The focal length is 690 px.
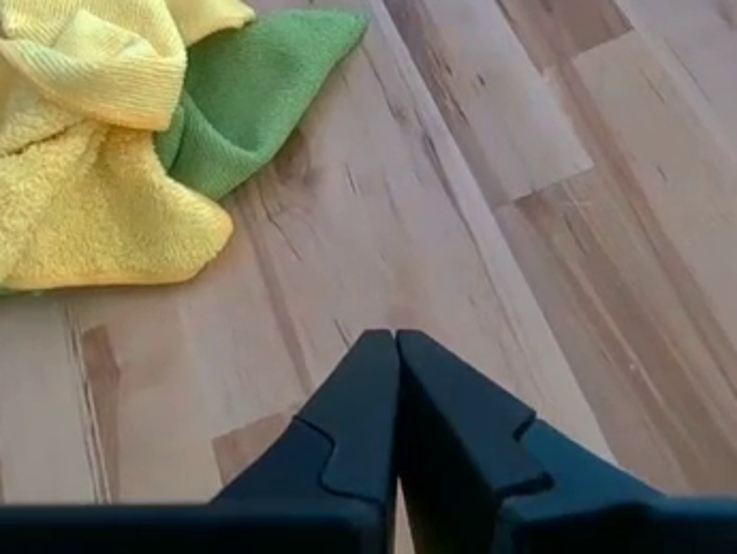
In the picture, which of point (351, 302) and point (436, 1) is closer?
point (351, 302)

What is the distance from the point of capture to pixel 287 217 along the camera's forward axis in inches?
11.53

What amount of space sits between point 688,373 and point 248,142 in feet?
0.622

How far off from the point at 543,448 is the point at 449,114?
24.2 cm

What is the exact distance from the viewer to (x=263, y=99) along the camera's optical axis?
0.297 metres

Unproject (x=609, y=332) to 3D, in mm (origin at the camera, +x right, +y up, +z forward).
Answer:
(86, -19, 254)

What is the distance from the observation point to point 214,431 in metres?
0.268

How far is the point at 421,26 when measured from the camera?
31.3 centimetres

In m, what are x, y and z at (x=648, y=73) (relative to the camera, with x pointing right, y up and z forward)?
(0.114, 0.083, 0.285)

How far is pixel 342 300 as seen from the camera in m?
0.276

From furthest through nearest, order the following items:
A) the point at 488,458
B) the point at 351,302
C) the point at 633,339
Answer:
the point at 351,302
the point at 633,339
the point at 488,458

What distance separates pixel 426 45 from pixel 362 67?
0.099ft

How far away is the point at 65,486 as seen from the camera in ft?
0.889

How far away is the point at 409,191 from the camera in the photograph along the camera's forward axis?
0.941 feet

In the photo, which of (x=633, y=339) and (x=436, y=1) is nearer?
(x=633, y=339)

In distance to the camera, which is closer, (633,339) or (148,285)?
(633,339)

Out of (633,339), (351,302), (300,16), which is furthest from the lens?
(300,16)

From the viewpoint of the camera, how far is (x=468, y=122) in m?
0.292

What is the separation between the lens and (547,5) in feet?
0.999

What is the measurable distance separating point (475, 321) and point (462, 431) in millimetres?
193

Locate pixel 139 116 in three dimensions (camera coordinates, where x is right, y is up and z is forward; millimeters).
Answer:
(-88, 62, 261)

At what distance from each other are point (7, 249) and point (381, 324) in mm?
146

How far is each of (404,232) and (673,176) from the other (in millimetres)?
105
